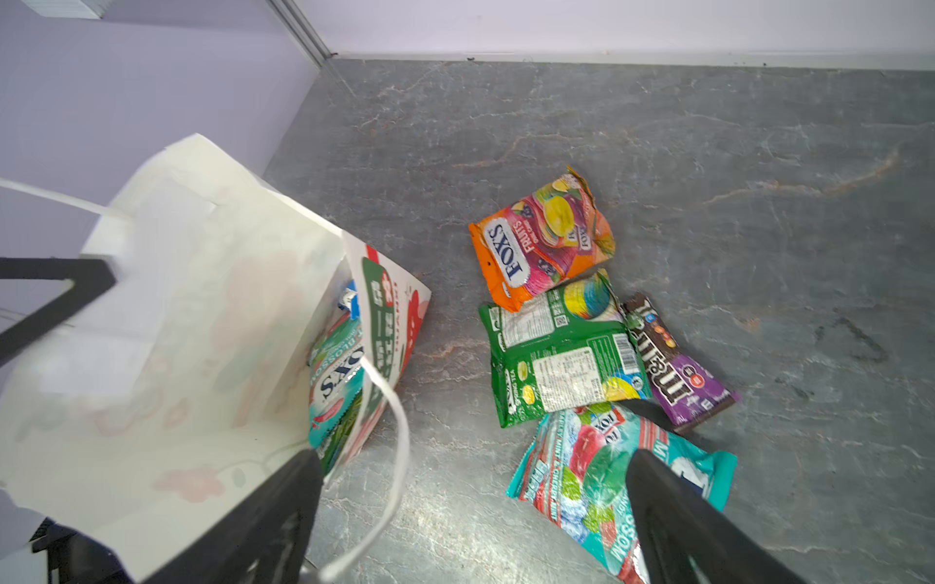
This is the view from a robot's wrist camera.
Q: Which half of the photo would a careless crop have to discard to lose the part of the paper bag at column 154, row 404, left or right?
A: left
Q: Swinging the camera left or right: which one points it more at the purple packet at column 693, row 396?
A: right
